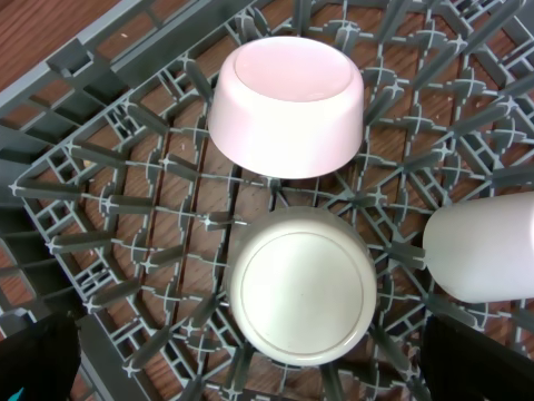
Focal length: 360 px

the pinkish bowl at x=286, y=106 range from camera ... 0.219 meters
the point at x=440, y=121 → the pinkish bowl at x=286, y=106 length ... 0.181 meters
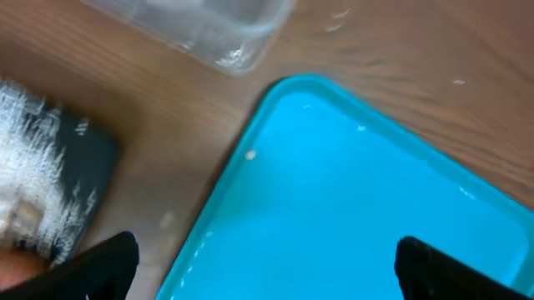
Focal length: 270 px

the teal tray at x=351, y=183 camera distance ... 0.290 meters
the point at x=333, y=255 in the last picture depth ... 0.292 meters
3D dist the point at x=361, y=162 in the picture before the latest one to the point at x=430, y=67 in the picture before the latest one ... 0.091 meters
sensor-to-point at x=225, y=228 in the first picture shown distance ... 0.323 meters
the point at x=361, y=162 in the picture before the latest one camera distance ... 0.322 meters
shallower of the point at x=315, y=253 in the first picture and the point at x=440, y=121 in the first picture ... the point at x=315, y=253 in the first picture
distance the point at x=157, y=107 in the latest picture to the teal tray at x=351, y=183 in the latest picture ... 0.209 meters
